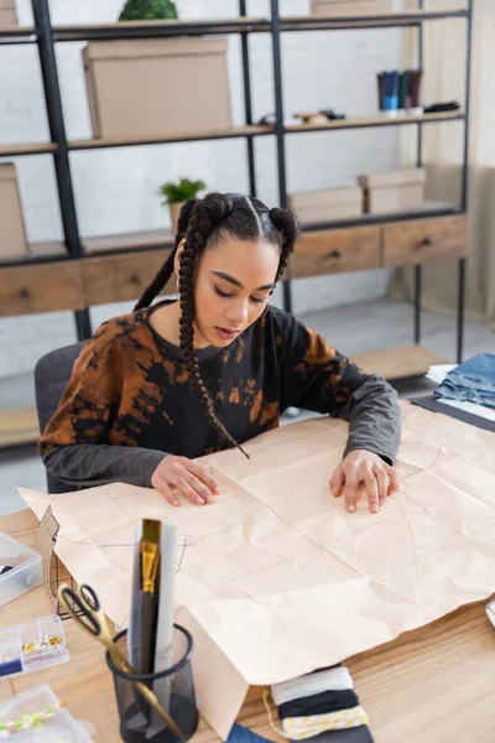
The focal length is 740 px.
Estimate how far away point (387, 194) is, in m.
3.11
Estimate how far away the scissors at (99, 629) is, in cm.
60.2
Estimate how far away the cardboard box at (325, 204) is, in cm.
297.7
